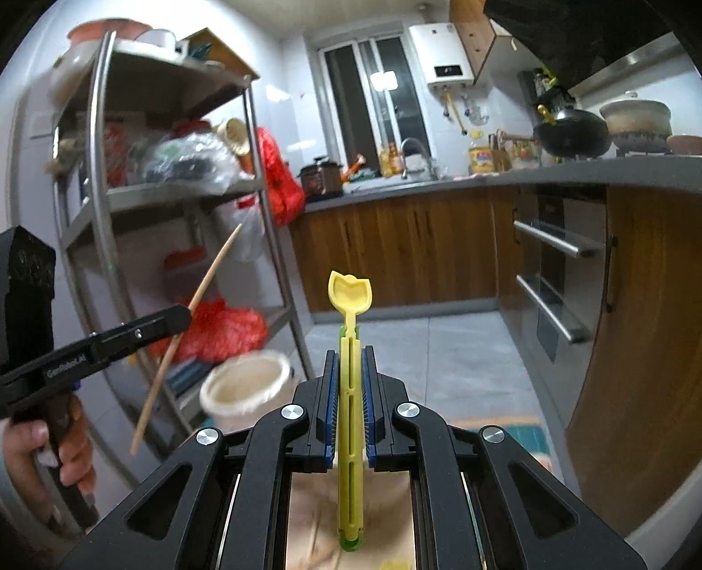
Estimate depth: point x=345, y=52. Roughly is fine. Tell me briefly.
176 cm or so.

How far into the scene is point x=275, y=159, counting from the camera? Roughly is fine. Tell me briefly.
Somewhere near 132 cm.

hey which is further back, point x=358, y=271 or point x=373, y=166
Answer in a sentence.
Point x=373, y=166 is the farther one.

